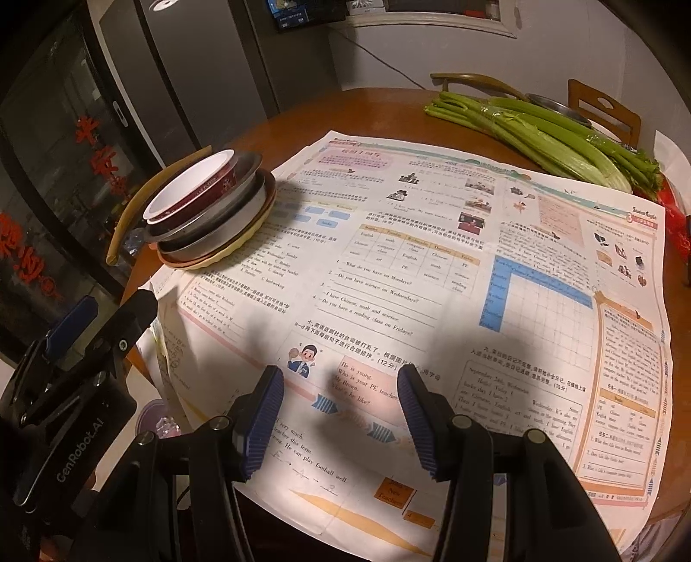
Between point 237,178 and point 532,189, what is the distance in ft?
1.074

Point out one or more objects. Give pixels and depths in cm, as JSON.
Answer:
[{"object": "newspaper", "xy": [432, 260], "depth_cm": 20.5}]

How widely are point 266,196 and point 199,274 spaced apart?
4.19 inches

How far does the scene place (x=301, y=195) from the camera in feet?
0.941

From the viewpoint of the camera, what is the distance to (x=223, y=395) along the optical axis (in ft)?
0.572

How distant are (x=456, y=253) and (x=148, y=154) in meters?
1.763

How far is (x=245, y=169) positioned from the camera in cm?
20.3

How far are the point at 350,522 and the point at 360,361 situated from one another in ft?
0.349

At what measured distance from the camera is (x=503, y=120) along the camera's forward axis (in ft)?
0.902

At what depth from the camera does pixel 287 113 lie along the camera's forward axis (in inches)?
20.65

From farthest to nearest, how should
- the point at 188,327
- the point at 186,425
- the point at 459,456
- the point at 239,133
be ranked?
the point at 239,133, the point at 188,327, the point at 186,425, the point at 459,456

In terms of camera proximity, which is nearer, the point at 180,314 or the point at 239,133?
the point at 180,314

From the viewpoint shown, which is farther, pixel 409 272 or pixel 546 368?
pixel 409 272

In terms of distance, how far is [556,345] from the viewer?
14.7 cm

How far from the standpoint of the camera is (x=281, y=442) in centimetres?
15.2

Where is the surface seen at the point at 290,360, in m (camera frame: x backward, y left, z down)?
(-0.181, 0.037, 0.041)

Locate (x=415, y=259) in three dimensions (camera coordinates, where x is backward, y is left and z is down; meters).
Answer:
(-0.208, -0.059, -0.035)

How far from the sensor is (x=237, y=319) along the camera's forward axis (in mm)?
209
